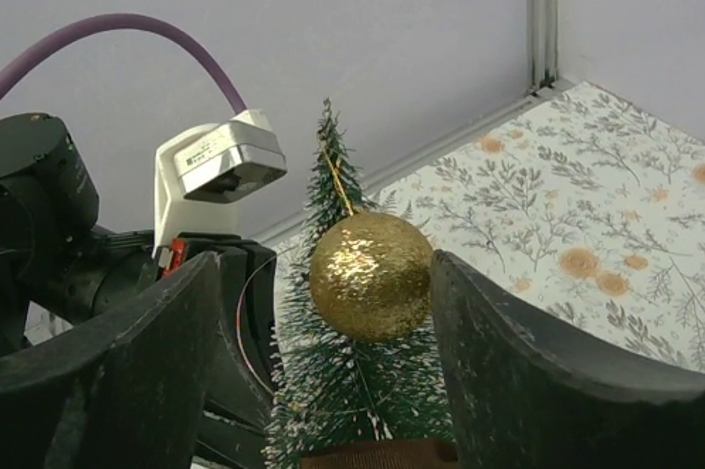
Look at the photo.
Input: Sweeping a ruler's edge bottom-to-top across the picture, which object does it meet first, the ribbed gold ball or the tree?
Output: The tree
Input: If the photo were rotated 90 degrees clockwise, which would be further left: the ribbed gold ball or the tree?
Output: The tree
